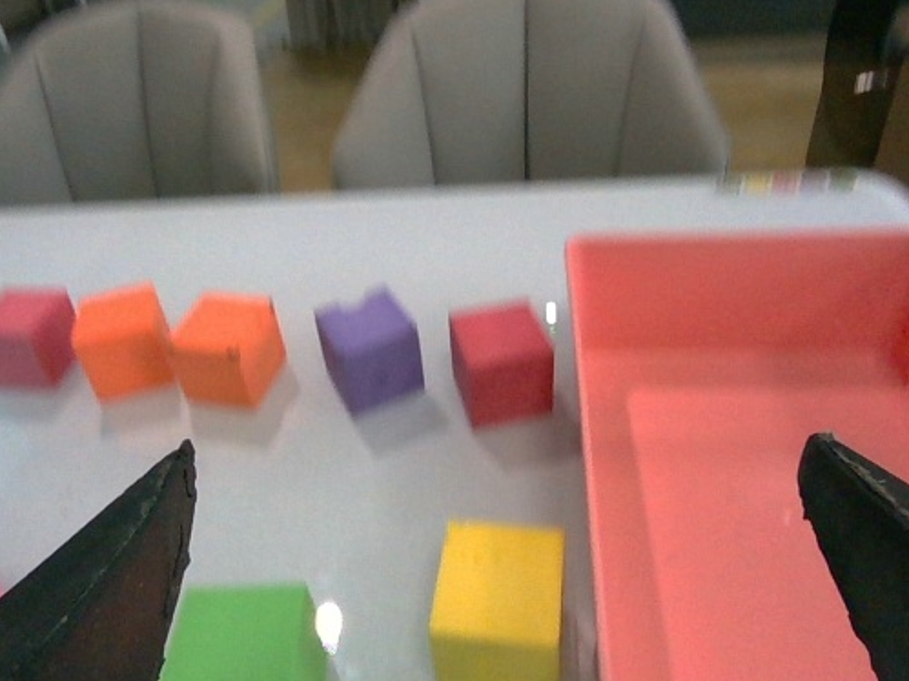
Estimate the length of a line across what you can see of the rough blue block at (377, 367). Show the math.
Actual size ≈ 7.4 cm
Edges: (358, 306), (389, 401)
Size in the image = √((389 - 358)² + (401 - 306)²) = 100 px
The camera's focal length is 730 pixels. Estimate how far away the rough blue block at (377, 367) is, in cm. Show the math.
Depth = focal length · actual size / size in the image = 730 · 7.4 / 100 = 54.0 cm
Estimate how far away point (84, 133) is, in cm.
104.0
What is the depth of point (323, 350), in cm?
55.5
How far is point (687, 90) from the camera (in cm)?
88.1
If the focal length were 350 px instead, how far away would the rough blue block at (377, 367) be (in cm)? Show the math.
Depth = focal length · actual size / size in the image = 350 · 7.4 / 100 = 25.9 cm
